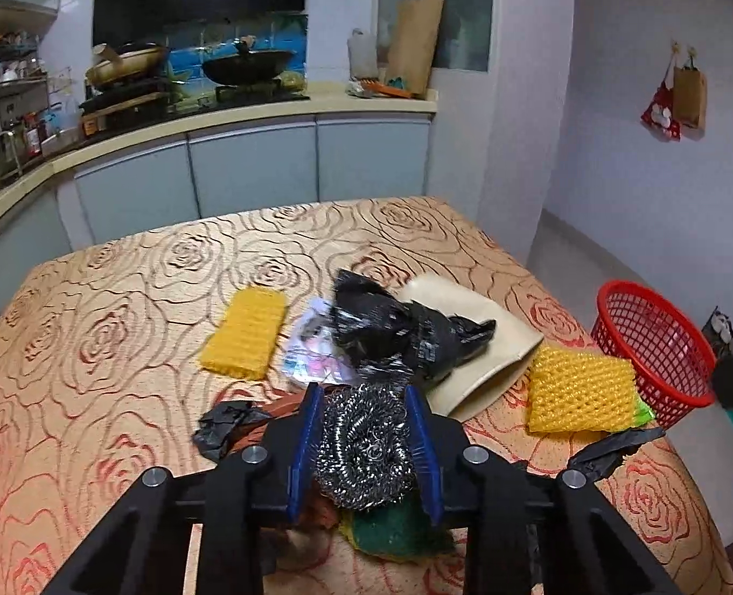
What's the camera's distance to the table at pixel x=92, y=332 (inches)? 8.8
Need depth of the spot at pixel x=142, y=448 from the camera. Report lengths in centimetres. 15.3
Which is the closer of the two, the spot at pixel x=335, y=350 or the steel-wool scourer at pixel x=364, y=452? steel-wool scourer at pixel x=364, y=452
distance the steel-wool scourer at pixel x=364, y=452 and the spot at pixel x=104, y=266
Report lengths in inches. 15.2
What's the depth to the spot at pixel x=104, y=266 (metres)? 0.308
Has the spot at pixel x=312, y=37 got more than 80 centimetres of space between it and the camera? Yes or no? yes
